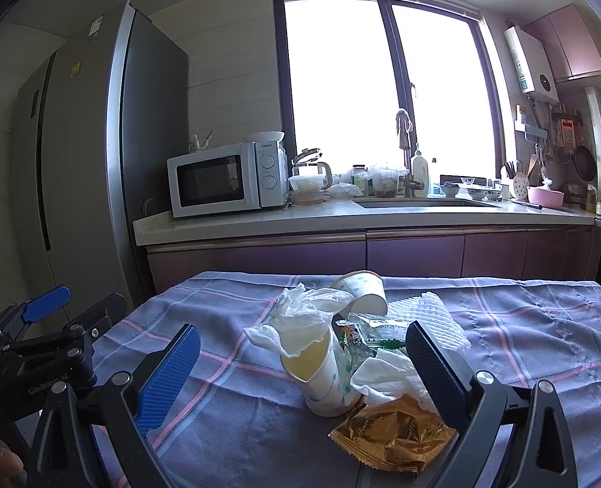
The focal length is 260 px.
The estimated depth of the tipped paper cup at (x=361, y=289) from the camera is 316 millimetres.
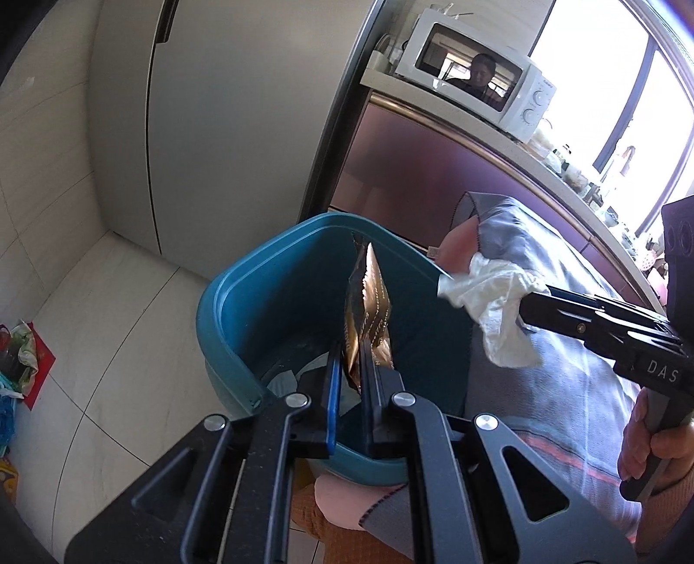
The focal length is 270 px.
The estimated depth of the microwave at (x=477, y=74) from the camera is 506 millimetres.
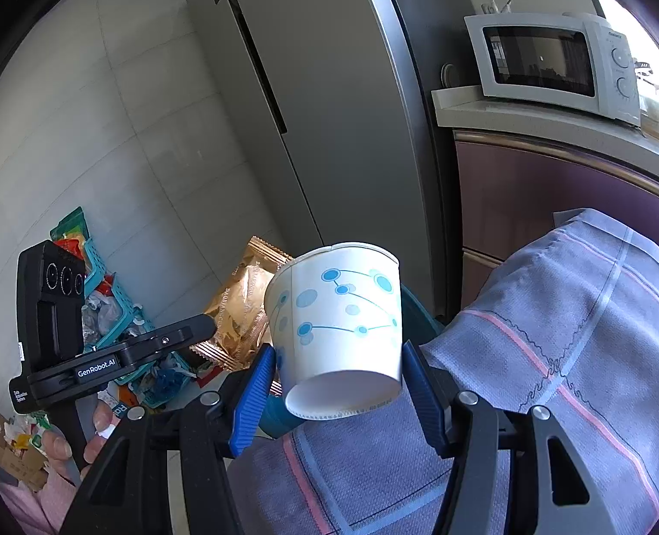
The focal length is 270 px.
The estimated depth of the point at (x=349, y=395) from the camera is 103 millimetres.
